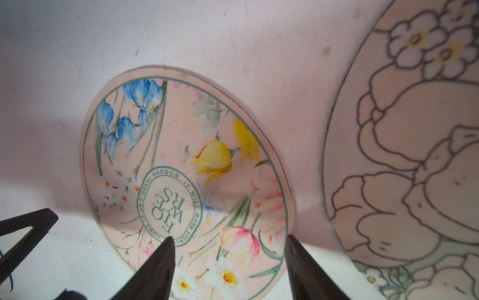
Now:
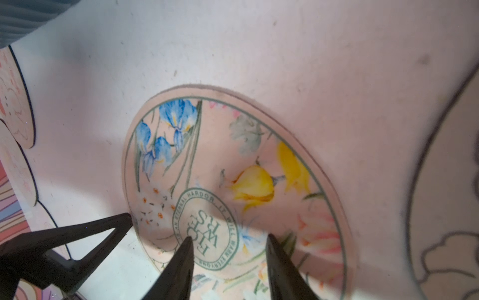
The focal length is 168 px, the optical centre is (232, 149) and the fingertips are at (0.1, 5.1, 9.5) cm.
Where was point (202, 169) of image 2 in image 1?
[167, 147]
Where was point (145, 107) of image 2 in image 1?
[108, 86]
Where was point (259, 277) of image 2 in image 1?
[220, 243]
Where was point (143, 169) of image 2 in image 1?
[105, 151]
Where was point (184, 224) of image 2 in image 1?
[149, 204]
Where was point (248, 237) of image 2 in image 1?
[211, 207]
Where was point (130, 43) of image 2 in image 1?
[88, 19]
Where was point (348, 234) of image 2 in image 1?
[288, 192]
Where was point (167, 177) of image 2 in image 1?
[131, 158]
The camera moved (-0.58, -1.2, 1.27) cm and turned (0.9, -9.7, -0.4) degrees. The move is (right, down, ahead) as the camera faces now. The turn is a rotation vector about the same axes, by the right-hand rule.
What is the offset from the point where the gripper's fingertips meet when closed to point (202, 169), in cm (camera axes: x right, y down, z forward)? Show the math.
Same point in image 1: (167, 147)
Lens distortion: small, but non-square pixels can throw off triangulation
Depth ≈ 11.0 cm
Right of the camera = (x − centre x) × depth ÷ focal length = (202 − 232) × 11.0 ÷ 168 = -2.0 cm
Down from the camera = (y − centre y) × depth ÷ focal length = (169 − 149) × 11.0 ÷ 168 = 1.3 cm
Offset = (right, down, depth) − fingertips = (-2.0, 1.3, 11.0) − (0.1, 5.1, 9.5) = (-2.1, -3.8, 1.5) cm
Between the fingers? no
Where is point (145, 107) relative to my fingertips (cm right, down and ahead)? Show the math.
Same point in image 1: (108, 86)
Lens distortion: small, but non-square pixels can throw off triangulation
Depth ≈ 12.3 cm
Right of the camera ≈ -6.3 cm
Down from the camera ≈ -2.9 cm
Offset = (right, down, depth) − fingertips = (-6.3, -2.9, 12.3) − (0.1, 5.1, 9.5) = (-6.4, -8.0, 2.8) cm
Between the fingers? no
